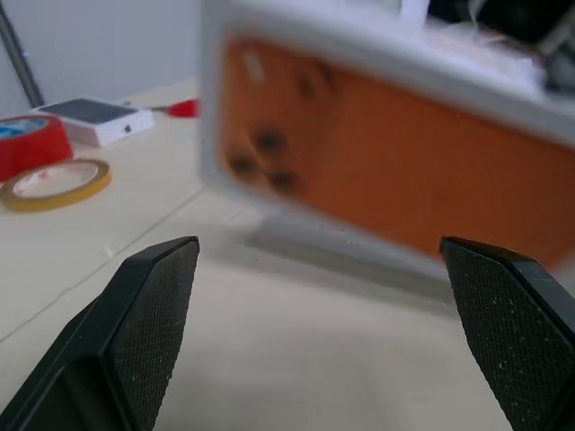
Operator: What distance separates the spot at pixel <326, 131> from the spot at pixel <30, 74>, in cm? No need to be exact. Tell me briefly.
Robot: About 88cm, straight-line.
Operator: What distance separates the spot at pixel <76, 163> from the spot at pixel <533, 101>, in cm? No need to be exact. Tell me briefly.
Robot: About 43cm, straight-line.
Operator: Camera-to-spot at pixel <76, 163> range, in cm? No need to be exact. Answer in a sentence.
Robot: I'd say 40cm.
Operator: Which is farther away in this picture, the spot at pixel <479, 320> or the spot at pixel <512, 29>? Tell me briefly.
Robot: the spot at pixel <512, 29>
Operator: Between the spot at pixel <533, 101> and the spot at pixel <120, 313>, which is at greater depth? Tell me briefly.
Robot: Probably the spot at pixel <533, 101>.
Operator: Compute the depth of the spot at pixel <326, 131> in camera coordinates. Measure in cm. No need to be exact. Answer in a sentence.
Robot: It's about 15cm away.
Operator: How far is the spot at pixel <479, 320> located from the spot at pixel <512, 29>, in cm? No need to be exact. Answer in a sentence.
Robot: They're about 18cm apart.
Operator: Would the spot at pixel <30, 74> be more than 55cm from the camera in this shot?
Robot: Yes
